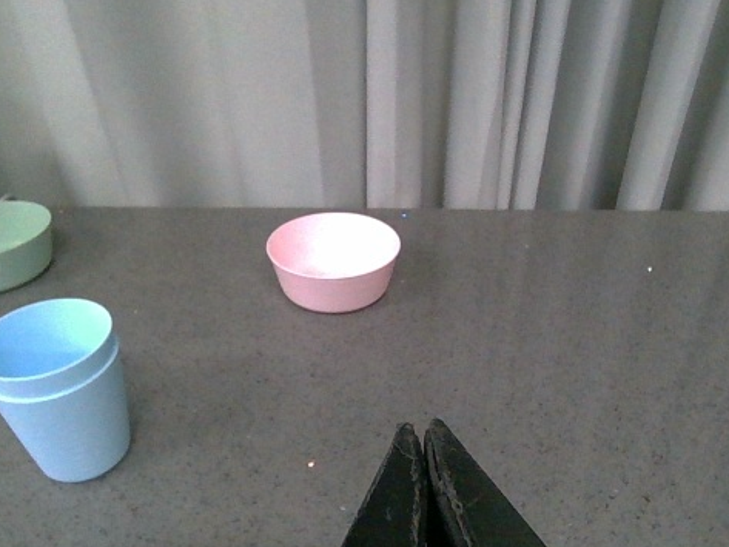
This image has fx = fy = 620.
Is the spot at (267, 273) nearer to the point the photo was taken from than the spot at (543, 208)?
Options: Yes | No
Yes
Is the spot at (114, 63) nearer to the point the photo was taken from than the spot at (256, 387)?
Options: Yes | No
No
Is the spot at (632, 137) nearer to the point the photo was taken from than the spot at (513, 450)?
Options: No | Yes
No
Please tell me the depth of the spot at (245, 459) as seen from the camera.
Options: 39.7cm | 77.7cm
39.7cm
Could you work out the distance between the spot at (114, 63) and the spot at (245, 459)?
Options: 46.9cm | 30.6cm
46.9cm
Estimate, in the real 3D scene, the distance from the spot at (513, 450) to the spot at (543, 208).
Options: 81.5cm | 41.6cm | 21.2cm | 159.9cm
41.6cm
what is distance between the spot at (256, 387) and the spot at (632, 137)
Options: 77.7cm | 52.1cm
52.1cm
